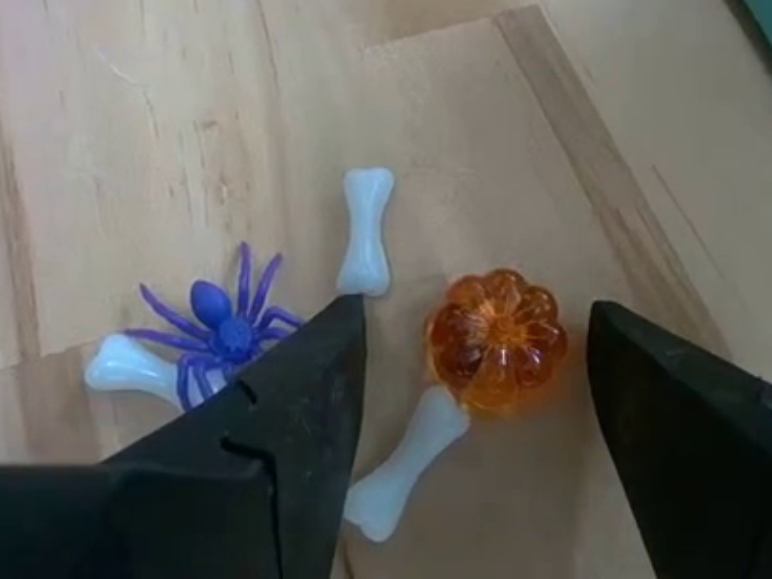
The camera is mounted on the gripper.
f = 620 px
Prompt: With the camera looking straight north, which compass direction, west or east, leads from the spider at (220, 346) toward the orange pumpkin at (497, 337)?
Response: East.

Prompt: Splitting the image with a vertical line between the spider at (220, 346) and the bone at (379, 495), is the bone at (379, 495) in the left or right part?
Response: Right.

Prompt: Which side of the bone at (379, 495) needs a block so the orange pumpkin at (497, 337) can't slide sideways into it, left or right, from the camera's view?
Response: Right.

